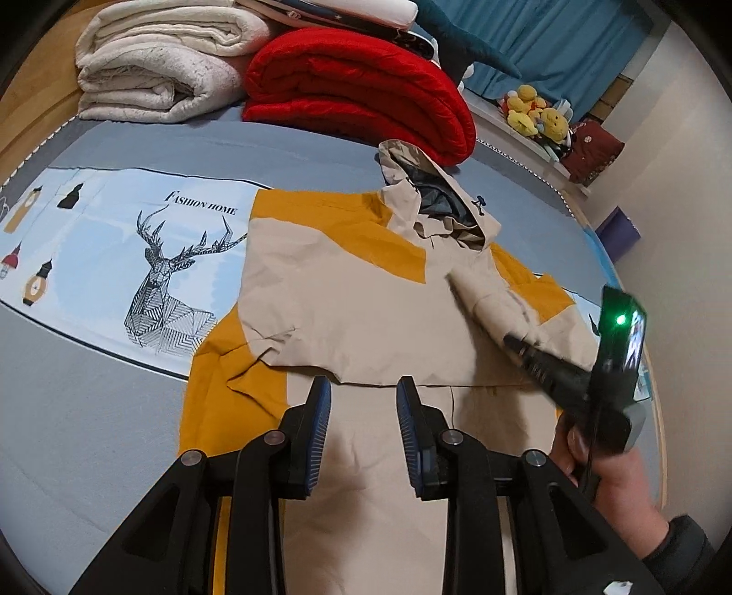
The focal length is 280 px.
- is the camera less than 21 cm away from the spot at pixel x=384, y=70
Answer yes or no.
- No.
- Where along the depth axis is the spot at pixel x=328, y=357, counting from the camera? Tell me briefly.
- Depth: 26.6 cm.
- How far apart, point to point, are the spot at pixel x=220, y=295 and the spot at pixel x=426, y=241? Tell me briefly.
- Somewhere around 32.0 cm.
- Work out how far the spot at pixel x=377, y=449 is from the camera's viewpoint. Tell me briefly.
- Somewhere near 25.1 cm.
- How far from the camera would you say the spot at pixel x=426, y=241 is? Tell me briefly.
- 44.2 cm, roughly.
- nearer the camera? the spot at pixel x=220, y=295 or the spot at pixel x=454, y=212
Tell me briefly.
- Looks like the spot at pixel x=220, y=295.
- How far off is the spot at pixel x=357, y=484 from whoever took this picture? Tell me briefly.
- I'd say 22.7 cm.
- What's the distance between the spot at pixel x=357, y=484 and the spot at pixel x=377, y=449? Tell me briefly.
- Roughly 4.1 cm in a straight line.
